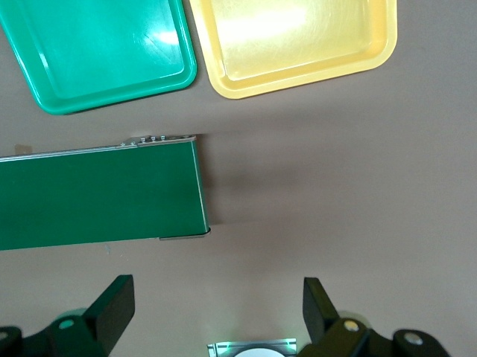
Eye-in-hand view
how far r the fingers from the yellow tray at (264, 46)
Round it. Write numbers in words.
Thirty-seven centimetres.
